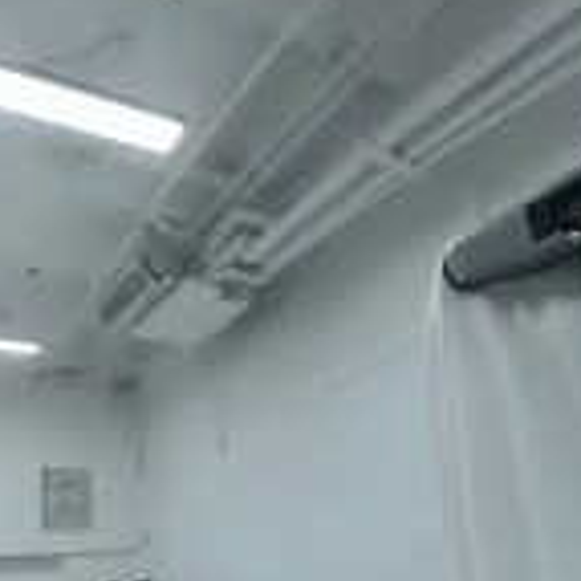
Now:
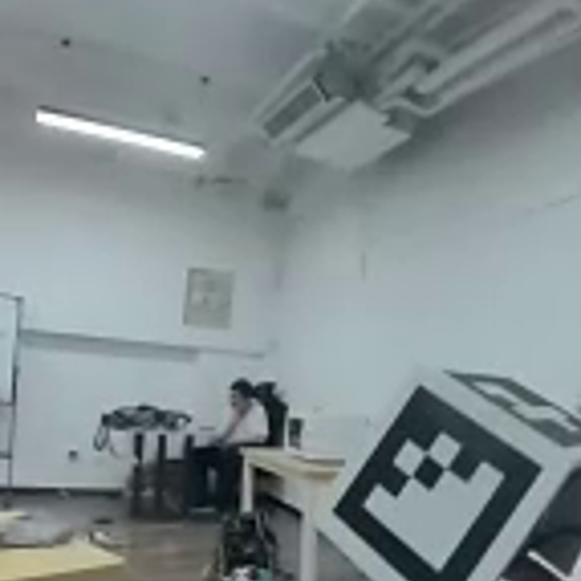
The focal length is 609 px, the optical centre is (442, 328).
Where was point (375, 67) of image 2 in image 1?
[200, 241]
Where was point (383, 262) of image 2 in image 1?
[240, 437]
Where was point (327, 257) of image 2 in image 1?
[183, 439]
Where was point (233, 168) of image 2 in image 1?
[75, 356]
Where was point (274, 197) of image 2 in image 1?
[123, 381]
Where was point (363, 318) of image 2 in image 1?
[229, 500]
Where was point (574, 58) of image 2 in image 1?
[395, 207]
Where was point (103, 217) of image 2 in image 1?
out of view
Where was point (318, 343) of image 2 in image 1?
[188, 534]
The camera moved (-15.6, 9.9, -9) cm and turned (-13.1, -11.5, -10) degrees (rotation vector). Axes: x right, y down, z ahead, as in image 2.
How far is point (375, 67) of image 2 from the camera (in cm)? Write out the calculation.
In image 1: (200, 241)
Lens distortion: too large to triangulate
Depth ≈ 368.9 cm
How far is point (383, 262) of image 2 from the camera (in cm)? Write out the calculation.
In image 1: (240, 437)
Lens distortion: too large to triangulate
Depth ≈ 452.7 cm
